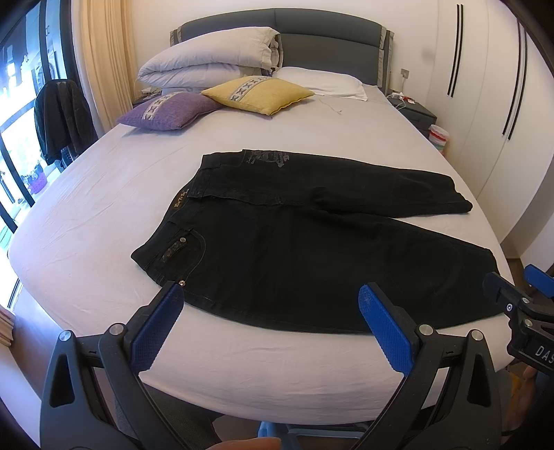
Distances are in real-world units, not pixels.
The Euclidean distance from the point at (188, 243) to the point at (348, 343) measures 13 inches.
When the point at (289, 40) and the point at (349, 253) are compared by camera distance, the farther is the point at (289, 40).
Along the camera's viewing axis, the point at (348, 263) is 13 inches out.
The distance separating the point at (348, 263) and the point at (289, 40) is roughly 74 inches.
The camera sees the point at (333, 236) at a depth of 15 inches.
From the lens, the point at (348, 343) is about 11 inches away.
distance from the point at (333, 236) to the point at (235, 159) is roughly 13 inches
The z-distance from the camera to the point at (188, 243) is 15 inches.
